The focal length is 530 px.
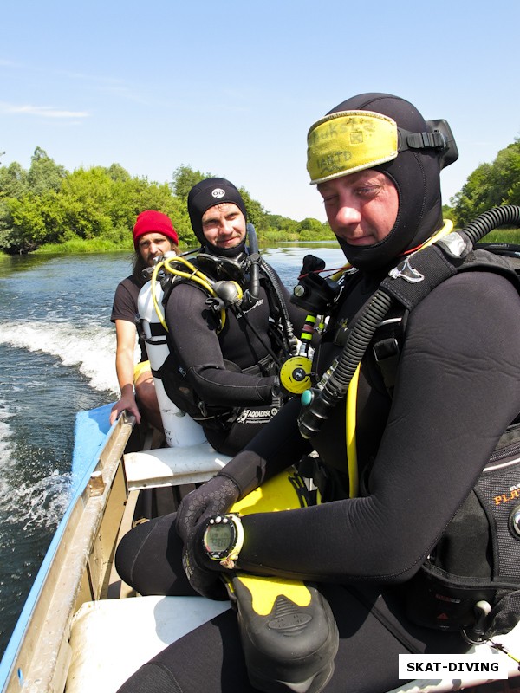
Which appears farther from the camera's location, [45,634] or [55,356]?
[55,356]

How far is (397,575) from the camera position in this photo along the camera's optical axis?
3.60ft

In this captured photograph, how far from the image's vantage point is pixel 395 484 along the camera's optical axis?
3.49ft

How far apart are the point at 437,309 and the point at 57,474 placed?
4.71 metres

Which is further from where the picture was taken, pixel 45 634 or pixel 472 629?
pixel 45 634

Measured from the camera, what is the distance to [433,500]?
1038mm

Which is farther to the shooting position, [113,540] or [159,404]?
[159,404]

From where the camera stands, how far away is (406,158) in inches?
49.2

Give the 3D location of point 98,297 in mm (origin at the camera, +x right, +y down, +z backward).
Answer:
(-4955, -1501, -16188)

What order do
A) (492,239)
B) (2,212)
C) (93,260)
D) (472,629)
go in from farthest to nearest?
(2,212) > (93,260) > (492,239) > (472,629)

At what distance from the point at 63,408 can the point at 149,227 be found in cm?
376

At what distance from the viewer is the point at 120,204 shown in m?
56.6

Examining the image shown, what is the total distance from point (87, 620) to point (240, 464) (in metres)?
0.67

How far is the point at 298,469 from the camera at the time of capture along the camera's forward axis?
71.2 inches

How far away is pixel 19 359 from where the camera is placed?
966cm

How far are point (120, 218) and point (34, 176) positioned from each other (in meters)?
11.7

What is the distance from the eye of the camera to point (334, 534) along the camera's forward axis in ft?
3.79

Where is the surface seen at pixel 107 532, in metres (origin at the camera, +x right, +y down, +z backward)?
(-0.72, 0.88, -2.49)

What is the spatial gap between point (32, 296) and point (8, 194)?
4264cm

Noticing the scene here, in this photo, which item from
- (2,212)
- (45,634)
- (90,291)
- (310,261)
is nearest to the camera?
(45,634)

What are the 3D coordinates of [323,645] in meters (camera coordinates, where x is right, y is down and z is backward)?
(0.14, 0.66, -1.17)

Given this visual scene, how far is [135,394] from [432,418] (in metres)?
3.25

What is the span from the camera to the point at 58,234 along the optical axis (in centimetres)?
5188
